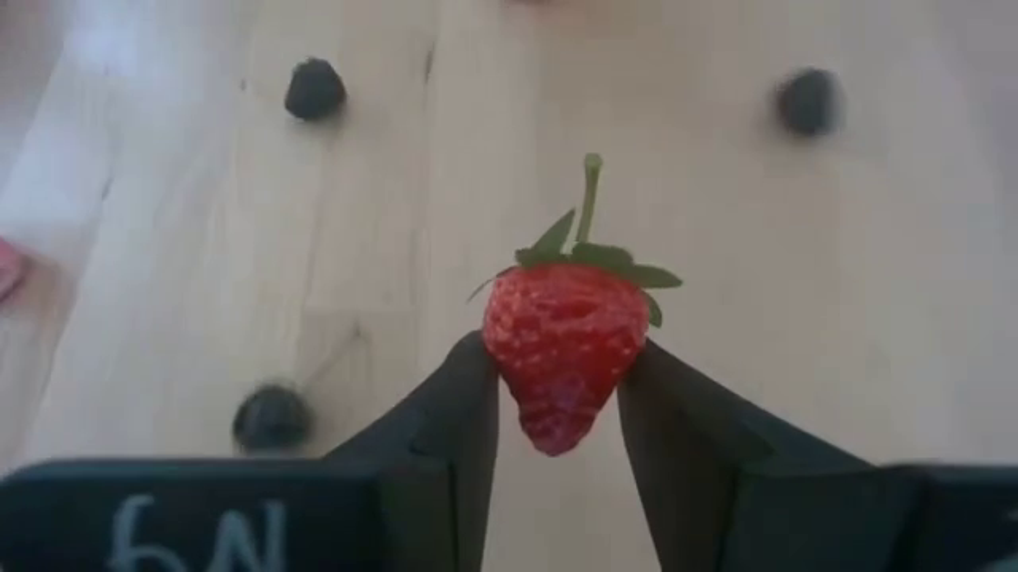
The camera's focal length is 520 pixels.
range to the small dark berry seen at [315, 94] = 212 millimetres
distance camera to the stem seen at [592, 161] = 213 millimetres
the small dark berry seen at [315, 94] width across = 26 millimetres
